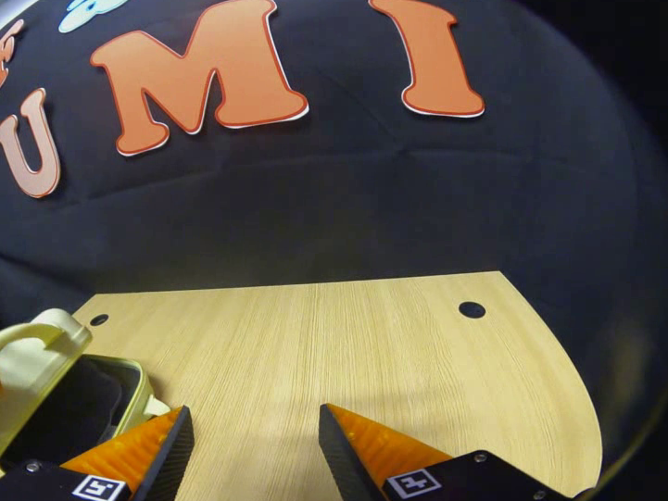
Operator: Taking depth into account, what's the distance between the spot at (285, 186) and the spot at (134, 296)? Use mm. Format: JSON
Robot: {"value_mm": 497}
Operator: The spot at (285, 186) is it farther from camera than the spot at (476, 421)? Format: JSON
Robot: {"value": true}
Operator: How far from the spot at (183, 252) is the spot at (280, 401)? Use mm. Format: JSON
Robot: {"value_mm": 391}
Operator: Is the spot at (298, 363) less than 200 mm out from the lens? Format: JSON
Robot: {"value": false}
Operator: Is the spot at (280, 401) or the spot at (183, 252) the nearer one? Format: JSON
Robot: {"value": "spot at (280, 401)"}
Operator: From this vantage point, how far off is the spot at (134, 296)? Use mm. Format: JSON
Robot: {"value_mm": 610}
